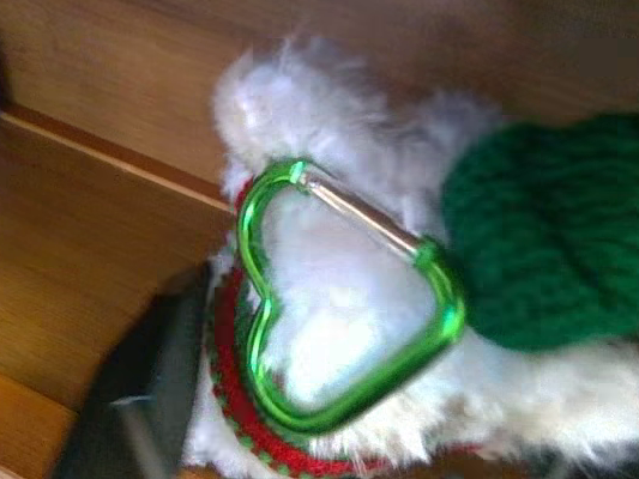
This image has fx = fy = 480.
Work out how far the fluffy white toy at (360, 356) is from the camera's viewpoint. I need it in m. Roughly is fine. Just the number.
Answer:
0.08
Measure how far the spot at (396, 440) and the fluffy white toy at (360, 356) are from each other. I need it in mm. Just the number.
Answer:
17
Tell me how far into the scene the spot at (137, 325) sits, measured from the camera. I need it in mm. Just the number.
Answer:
81
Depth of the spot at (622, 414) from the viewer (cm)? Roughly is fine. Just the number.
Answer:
7
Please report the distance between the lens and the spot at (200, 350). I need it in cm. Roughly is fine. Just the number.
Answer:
9
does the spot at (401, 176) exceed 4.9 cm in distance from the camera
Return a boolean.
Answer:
true
